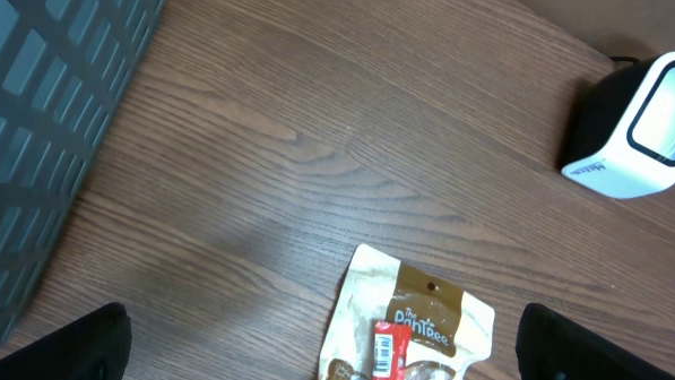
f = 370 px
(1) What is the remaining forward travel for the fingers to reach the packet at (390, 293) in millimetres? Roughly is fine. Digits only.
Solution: 182
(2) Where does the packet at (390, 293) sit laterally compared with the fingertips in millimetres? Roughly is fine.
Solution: right 64
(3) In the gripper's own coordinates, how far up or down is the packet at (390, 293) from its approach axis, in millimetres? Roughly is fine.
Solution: down 149
